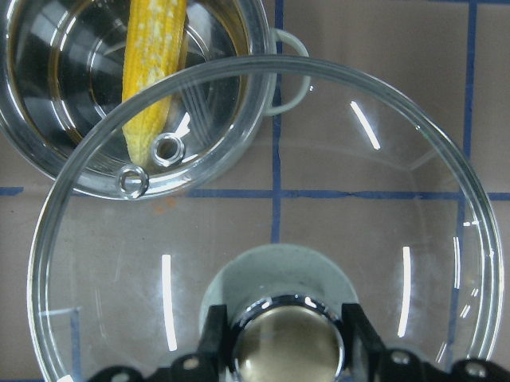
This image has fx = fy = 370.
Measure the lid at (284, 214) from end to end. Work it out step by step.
Real size ≈ 23.6 cm
Edges: (39, 222), (490, 208)
Size in pixels = sqrt((490 - 39)^2 + (222 - 208)^2) = 451 px
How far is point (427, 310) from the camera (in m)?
0.47
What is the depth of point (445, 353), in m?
0.48
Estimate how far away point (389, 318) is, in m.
0.47
